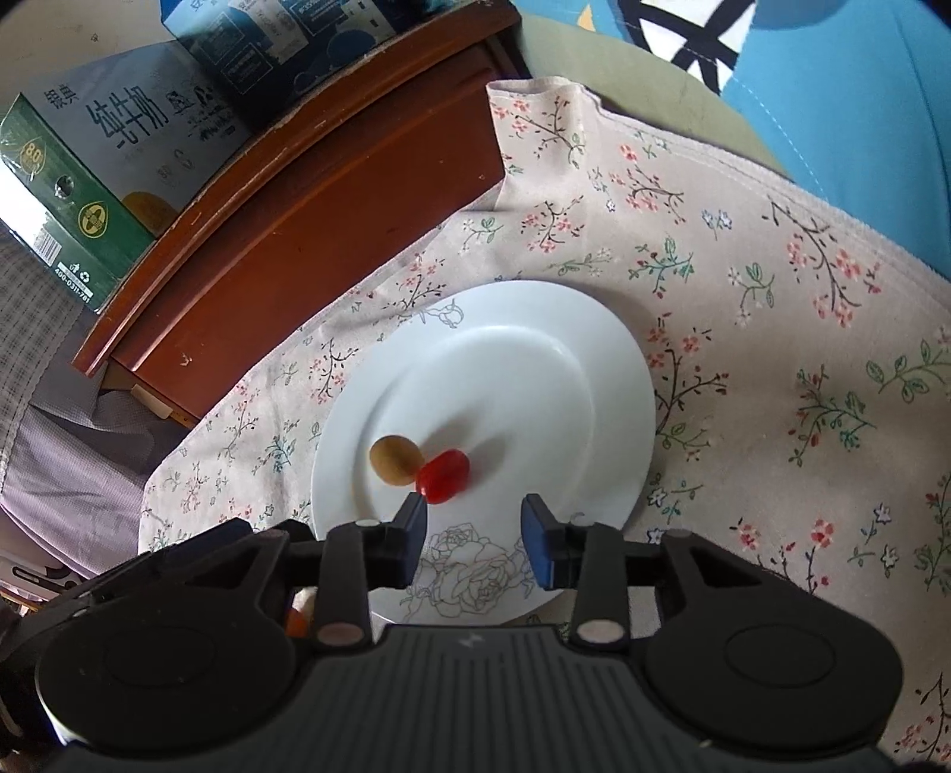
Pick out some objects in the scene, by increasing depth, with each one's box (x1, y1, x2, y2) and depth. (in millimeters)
1. floral tablecloth: [140, 79, 951, 761], 153 mm
2. red cherry tomato: [415, 450, 470, 505], 217 mm
3. brown round fruit: [369, 435, 424, 486], 227 mm
4. white plate: [312, 281, 655, 625], 228 mm

